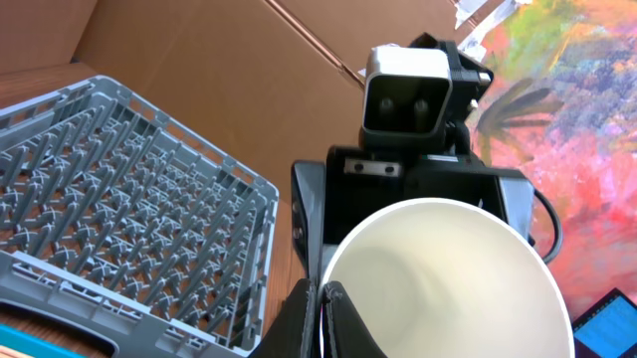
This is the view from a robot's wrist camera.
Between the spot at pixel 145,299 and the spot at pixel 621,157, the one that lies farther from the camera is the spot at pixel 621,157.
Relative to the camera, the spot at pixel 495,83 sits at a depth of 910 millimeters.
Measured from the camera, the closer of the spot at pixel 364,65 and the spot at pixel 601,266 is the spot at pixel 364,65.
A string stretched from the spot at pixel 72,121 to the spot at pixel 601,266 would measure 1686 millimeters.
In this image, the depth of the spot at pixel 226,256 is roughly 676 millimeters.
